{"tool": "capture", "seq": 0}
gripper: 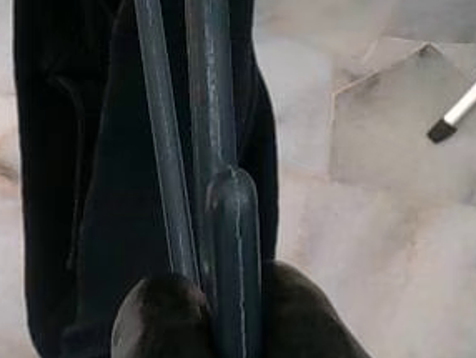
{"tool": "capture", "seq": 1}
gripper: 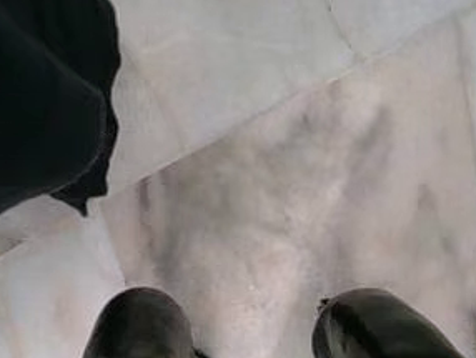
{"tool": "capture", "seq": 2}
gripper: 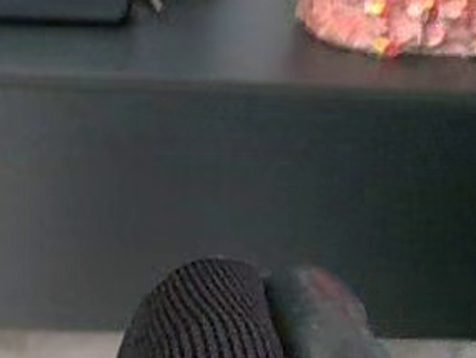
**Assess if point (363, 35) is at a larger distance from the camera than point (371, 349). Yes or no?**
Yes

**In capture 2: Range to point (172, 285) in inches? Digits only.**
3.3

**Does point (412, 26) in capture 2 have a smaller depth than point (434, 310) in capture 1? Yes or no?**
No

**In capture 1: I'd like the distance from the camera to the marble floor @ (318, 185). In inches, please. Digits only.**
26.0

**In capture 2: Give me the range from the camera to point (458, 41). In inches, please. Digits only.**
32.7

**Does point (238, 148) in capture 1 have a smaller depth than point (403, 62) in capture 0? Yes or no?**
Yes

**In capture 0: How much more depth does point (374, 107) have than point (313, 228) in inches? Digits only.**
5.7

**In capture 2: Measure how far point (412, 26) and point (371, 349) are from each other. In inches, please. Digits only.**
30.6

